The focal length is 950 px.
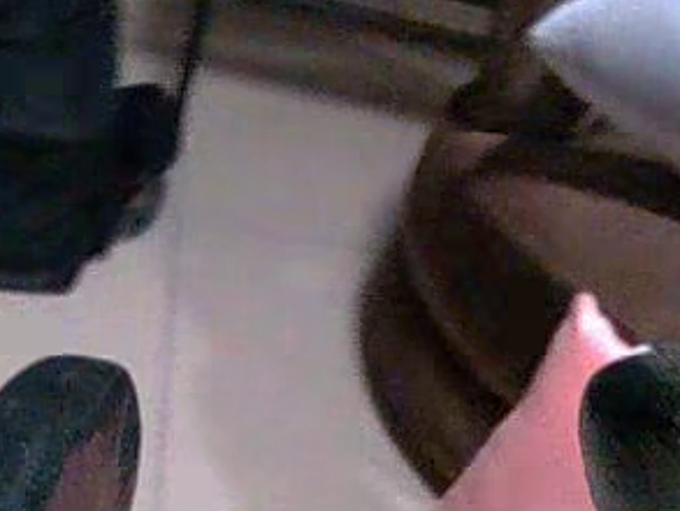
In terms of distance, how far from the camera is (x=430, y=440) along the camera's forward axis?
1.032 meters

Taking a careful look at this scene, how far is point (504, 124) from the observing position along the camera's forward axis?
0.999 meters

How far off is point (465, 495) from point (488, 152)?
1.140 feet

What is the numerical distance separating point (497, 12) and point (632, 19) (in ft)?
0.552

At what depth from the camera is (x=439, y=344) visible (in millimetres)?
1008

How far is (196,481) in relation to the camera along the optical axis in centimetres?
96.8

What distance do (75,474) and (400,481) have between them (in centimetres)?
101.8

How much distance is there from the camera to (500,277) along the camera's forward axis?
2.980 ft

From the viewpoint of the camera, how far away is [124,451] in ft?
0.327

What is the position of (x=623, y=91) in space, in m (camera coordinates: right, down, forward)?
(0.244, -0.140, 0.848)

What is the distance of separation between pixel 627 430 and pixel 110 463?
4.9cm

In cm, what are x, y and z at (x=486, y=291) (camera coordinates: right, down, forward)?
(13.9, 3.6, 92.4)

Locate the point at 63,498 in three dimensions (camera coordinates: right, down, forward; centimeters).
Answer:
(-2.1, 1.9, 7.1)

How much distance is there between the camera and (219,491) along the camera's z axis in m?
0.970

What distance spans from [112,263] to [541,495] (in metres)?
0.655

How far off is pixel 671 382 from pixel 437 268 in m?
0.906

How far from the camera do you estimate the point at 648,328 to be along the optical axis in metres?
0.824

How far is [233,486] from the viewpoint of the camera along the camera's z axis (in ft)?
3.212
